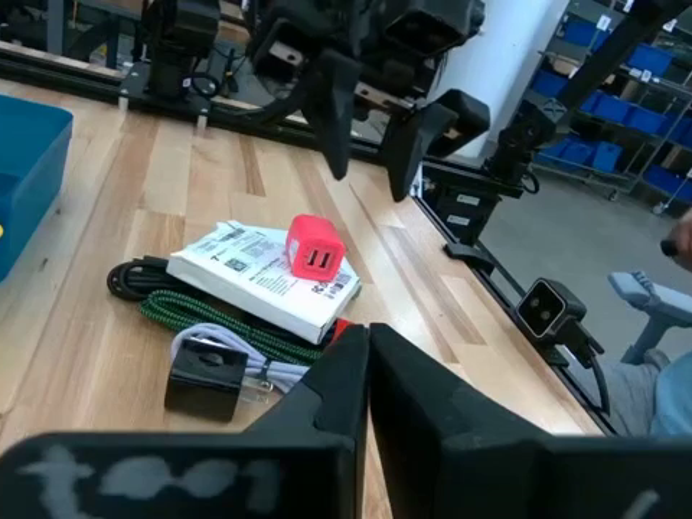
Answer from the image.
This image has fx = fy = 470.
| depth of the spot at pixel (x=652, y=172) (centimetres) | 416.1 |
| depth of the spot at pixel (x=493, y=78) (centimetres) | 355.6 |
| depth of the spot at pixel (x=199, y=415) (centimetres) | 25.3 |
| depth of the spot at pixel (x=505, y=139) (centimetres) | 88.0 |
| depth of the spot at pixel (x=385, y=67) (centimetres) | 34.3 |
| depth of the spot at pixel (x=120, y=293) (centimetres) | 31.0 |
